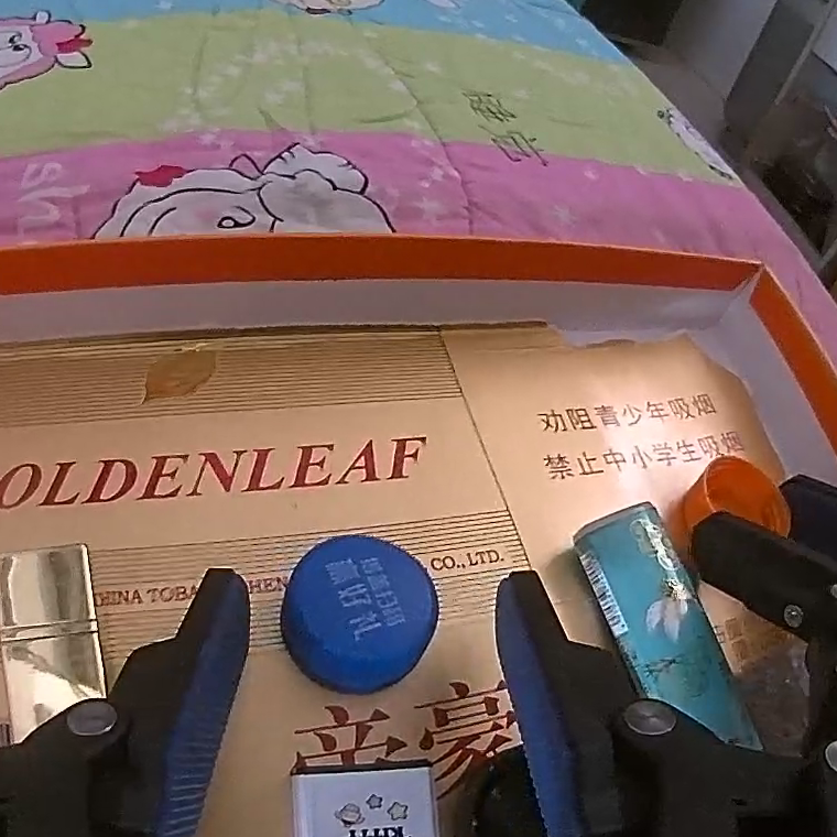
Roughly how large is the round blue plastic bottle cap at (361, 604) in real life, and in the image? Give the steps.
Real size: about 3.1 cm
Edge pixels: (322, 684), (392, 544)
Apparent size = sqrt((392 - 322)^2 + (684 - 544)^2) = 157 px
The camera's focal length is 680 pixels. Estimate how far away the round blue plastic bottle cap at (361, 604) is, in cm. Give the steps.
Distance from the camera = focal length * real size / apparent size = 680 * 3.1 / 157 = 13.4 cm
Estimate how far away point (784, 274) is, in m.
0.27
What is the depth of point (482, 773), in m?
0.11
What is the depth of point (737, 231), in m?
0.28
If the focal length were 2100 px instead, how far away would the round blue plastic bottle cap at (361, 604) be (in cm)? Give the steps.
Distance from the camera = focal length * real size / apparent size = 2100 * 3.1 / 157 = 41.5 cm
